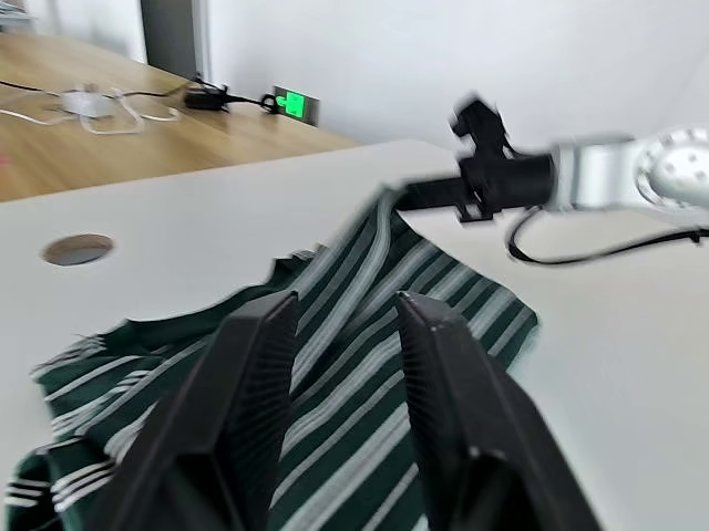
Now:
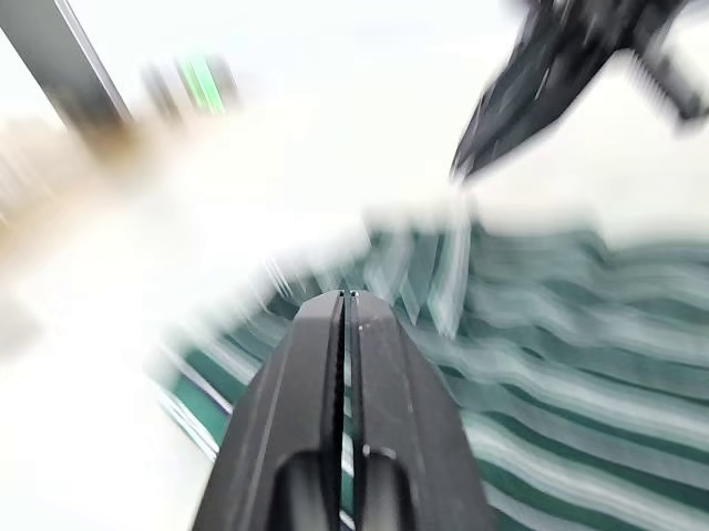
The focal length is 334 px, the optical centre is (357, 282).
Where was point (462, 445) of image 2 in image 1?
on the gripper
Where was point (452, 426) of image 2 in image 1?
on the gripper
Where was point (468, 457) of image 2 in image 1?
on the gripper
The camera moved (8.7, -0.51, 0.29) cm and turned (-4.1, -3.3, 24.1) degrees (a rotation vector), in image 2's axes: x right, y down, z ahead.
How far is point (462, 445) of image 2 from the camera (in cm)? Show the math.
Same point in image 1: it moves with the camera, so can't triangulate
Depth by eye ≈ 5.6 cm
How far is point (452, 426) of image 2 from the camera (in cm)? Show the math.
Same point in image 1: it moves with the camera, so can't triangulate
Depth by eye ≈ 5.8 cm
